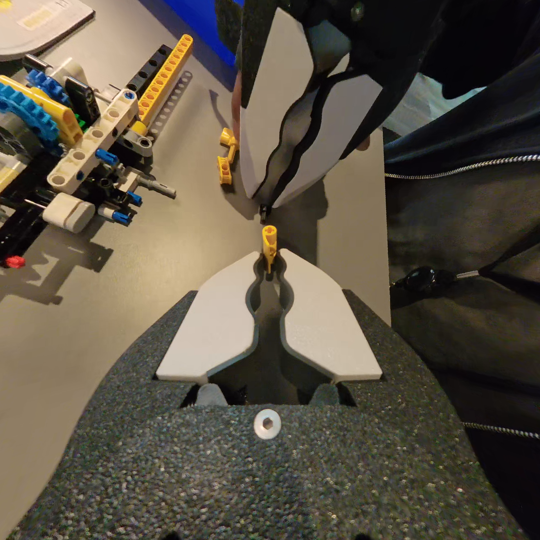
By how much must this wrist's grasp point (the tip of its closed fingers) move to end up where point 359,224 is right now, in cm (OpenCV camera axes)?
(8.8, -3.5, 7.8)

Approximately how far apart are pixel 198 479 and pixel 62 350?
0.396ft

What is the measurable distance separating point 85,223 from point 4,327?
0.067 metres

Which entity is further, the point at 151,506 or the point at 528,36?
the point at 528,36

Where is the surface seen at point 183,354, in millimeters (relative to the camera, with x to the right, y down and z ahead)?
(-26, 26, 69)

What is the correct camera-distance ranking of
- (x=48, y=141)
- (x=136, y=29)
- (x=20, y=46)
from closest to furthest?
(x=48, y=141), (x=20, y=46), (x=136, y=29)

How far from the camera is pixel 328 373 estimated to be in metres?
0.064

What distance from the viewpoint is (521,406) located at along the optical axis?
6.09 inches

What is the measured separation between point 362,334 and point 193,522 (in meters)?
0.061

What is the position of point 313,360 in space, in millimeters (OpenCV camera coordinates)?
(13, 27, 67)

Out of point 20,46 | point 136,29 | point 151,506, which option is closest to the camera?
point 151,506

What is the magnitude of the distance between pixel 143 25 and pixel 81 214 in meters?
0.208

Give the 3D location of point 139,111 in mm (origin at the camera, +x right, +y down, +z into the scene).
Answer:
(-85, -103, 147)

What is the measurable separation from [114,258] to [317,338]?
13.1 centimetres

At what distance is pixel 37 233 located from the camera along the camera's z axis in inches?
3.93

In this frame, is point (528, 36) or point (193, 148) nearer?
point (193, 148)

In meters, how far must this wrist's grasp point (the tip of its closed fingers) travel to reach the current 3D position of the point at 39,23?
0.230

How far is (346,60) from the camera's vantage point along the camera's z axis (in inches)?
10.28

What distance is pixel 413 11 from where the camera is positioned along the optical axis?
0.103 metres

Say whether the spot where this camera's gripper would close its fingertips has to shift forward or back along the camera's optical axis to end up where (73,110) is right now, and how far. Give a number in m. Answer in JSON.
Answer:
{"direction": "back", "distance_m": 0.033}

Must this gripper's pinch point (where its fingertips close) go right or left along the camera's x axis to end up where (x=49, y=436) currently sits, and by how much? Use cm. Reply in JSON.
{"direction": "left", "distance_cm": 10.3}

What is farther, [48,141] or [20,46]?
[20,46]

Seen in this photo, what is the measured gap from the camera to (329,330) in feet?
0.251

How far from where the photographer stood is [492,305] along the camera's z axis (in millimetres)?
174

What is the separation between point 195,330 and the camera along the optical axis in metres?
0.077

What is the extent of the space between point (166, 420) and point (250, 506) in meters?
0.024

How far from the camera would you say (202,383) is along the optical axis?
6.2 cm
